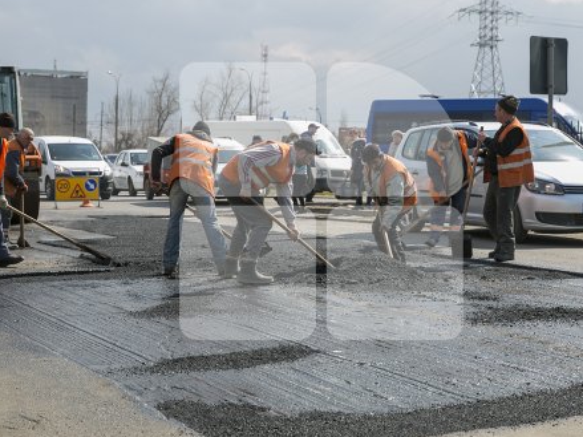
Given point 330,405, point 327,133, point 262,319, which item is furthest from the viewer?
point 327,133

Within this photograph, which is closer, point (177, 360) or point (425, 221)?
point (177, 360)

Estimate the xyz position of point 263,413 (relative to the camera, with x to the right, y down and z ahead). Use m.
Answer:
(-0.13, 0.91, 5.25)

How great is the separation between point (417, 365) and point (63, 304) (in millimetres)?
3624

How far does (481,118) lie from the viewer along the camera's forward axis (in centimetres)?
3363

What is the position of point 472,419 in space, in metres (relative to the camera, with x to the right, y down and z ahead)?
(0.82, 0.91, 5.08)

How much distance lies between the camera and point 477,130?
15878mm

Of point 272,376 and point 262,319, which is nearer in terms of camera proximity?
point 272,376

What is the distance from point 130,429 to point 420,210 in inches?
412

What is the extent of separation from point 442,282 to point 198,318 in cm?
287

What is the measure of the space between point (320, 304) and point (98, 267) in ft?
12.1

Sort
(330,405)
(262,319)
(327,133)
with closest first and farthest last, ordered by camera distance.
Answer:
1. (330,405)
2. (262,319)
3. (327,133)

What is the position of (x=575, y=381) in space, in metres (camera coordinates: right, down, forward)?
(1.49, 0.86, 5.84)

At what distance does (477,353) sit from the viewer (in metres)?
6.65

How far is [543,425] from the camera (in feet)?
16.3

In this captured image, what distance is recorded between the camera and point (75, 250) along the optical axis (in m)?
14.2

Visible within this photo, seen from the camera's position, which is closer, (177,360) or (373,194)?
(177,360)

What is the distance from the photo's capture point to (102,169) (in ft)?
98.0

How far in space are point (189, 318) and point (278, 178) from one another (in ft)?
8.28

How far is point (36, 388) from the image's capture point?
19.4 ft

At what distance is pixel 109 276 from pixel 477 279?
350 cm

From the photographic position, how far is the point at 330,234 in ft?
53.1

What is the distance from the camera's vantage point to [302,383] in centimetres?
588
